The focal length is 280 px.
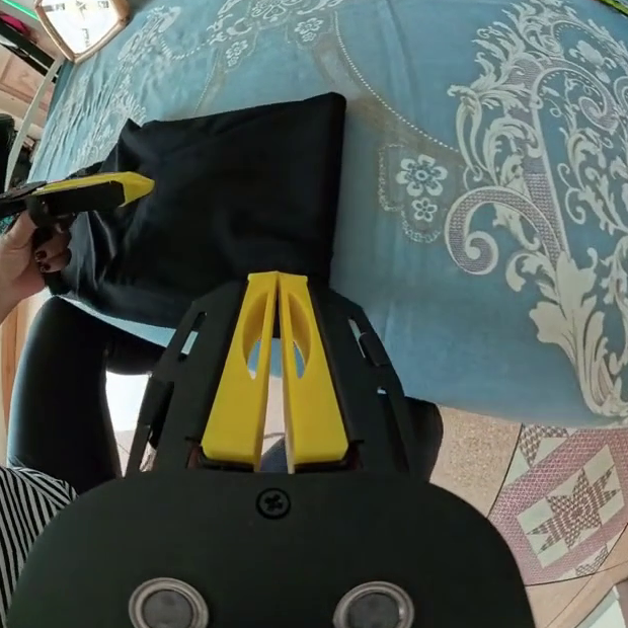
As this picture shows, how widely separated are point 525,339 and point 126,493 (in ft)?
0.727

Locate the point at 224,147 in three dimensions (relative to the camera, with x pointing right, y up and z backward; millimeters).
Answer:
(-91, 174, -255)

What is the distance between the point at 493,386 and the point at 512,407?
25mm

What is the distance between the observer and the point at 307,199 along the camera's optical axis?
22.4 cm

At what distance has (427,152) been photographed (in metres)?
0.200

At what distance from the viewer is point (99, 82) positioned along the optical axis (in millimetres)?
446

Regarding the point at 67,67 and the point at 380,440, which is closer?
the point at 380,440

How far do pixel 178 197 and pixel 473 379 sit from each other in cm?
32.3

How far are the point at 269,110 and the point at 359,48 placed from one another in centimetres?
12.5

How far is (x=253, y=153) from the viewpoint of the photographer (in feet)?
0.799

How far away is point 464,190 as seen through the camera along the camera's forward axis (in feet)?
0.625

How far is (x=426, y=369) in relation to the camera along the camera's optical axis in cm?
19.3

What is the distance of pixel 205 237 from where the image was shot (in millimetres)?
254

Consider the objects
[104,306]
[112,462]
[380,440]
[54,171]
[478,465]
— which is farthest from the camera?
[478,465]

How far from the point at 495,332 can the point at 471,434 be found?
0.680m

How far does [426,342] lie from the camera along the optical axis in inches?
7.61

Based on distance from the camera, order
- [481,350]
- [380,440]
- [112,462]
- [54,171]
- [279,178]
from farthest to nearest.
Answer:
[54,171], [112,462], [279,178], [481,350], [380,440]

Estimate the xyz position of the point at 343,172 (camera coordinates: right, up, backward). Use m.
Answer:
(0.028, 0.119, -0.224)

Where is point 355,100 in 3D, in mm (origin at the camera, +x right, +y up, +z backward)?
(45, 199, -223)

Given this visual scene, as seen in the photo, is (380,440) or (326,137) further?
(326,137)

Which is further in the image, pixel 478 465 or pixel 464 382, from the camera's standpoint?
pixel 478 465

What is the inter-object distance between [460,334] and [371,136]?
0.177m

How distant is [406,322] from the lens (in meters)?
0.199
